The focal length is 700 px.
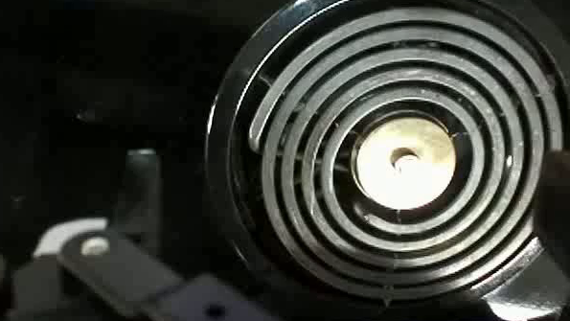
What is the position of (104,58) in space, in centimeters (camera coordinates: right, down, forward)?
(-10.5, -5.9, 39.7)

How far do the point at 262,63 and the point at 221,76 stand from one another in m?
0.025

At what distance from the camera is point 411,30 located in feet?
1.316

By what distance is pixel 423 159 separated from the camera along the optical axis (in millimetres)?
432

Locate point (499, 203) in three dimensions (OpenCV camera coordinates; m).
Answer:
(0.131, 0.026, 0.449)

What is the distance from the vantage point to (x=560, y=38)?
422mm

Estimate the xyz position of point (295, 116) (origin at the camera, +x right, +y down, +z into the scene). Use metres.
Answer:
(0.006, -0.026, 0.417)

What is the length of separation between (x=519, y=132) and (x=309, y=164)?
12.7 cm

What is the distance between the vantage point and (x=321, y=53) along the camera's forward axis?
40.4cm

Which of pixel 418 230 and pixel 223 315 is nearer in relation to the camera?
pixel 223 315

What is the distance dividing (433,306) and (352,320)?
0.178 feet

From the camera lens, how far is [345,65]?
0.407 m

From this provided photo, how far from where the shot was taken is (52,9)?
0.383 m

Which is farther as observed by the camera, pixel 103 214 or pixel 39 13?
pixel 103 214

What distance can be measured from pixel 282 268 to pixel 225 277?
3.7 centimetres

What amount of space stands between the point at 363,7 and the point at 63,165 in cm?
20.2

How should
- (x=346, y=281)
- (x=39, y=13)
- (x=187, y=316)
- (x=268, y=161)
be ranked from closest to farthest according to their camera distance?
(x=187, y=316), (x=39, y=13), (x=268, y=161), (x=346, y=281)

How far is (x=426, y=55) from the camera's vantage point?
40.7cm

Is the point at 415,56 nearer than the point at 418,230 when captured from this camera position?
Yes

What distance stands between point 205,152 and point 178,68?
55 mm

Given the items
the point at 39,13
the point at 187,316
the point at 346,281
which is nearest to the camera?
the point at 187,316

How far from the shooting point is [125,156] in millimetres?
422

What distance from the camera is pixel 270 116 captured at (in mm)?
416
